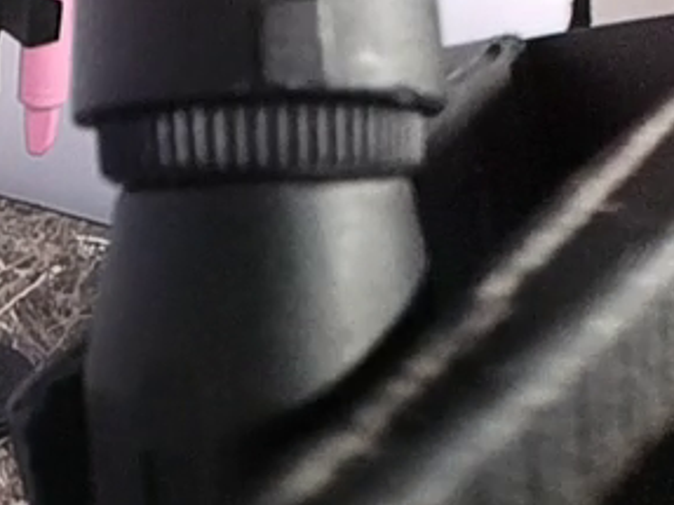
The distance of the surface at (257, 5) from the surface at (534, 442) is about 2.8cm.
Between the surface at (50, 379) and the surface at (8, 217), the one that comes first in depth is the surface at (50, 379).
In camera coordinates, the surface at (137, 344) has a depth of 4.7cm.
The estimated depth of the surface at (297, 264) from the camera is 4.5cm.
